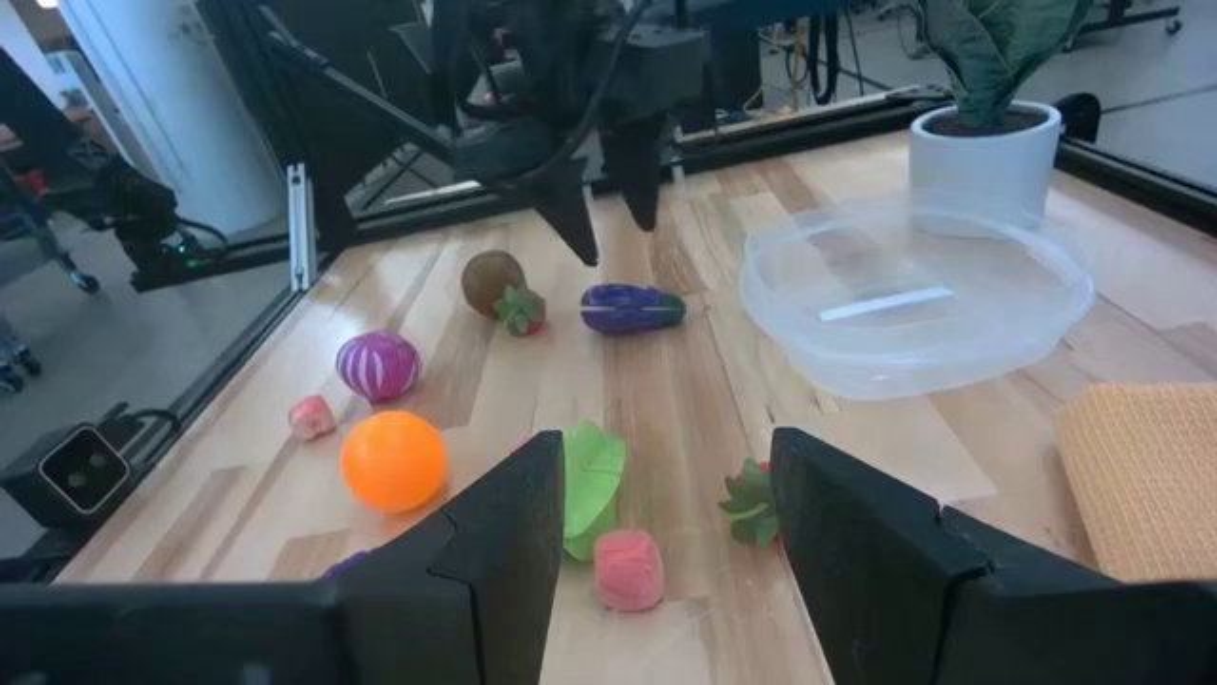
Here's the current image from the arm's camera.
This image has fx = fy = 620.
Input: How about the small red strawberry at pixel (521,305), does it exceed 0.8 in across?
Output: Yes
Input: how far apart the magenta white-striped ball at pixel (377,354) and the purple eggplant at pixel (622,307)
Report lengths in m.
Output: 0.167 m
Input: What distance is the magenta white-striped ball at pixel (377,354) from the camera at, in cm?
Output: 40.8 cm
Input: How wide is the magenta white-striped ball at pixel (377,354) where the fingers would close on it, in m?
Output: 0.049 m
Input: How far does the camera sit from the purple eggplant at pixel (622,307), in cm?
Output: 43.1 cm
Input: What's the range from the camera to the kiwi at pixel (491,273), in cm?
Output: 48.9 cm
